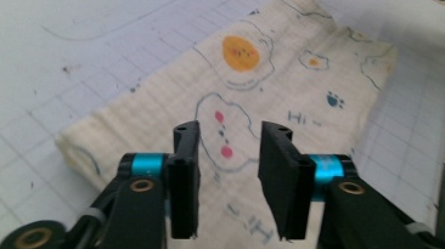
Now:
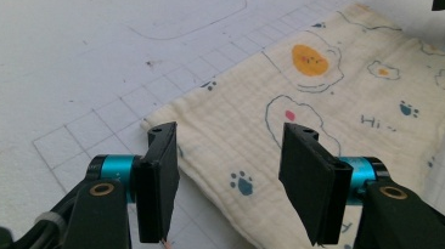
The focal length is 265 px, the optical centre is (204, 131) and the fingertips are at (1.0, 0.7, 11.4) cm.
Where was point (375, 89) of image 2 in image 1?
[304, 81]
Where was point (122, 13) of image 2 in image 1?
[35, 11]
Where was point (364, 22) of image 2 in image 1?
[298, 6]
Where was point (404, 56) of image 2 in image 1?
[333, 44]
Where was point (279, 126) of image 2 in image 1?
[208, 129]
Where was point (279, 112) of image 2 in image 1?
[208, 113]
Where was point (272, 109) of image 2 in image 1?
[202, 109]
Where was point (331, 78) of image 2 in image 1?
[261, 72]
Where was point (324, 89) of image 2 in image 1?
[253, 85]
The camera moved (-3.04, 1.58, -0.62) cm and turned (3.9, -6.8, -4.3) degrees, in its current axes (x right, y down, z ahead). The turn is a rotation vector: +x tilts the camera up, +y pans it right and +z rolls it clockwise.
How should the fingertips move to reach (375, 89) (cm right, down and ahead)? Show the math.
Same point in image 1: (304, 81)
Lens distortion: small
Corrected for the turn = (304, 81) rotated by (-3.9, 6.8, 4.3) degrees = (344, 106)
Parallax in x = 344 − 375 = -31 px
Pixels from centre = 344 − 204 = 140 px
Depth = (focal length × move right − pixels from centre × move ahead) / parallax = (265 × (-3.04) − 140 × (-0.62)) / (-31) = (-805.6 − (-86.8)) / (-31) = -718.8 / (-31) = 23.2 cm
Right of the camera = (x − centre x) × depth / focal length = (375 − 204) × 23.2 / 265 = 15.0 cm
Down from the camera = (y − centre y) × depth / focal length = (89 − 131) × 23.2 / 265 = -3.7 cm
From the fingertips = (right, down, depth) − fingertips = (15.0, -3.7, 23.2) − (1.0, 0.7, 11.4) = (14.0, -4.4, 11.8) cm
Between the fingers? no
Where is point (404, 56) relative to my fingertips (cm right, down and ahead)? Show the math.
Same point in image 1: (333, 44)
Lens distortion: small, but the parallax is too slight for a reliable depth
Depth ≈ 25.8 cm
Right of the camera ≈ 19.7 cm
Down from the camera ≈ -7.4 cm
From the fingertips = (right, down, depth) − fingertips = (19.7, -7.4, 25.8) − (1.0, 0.7, 11.4) = (18.7, -8.1, 14.4) cm
Between the fingers? no
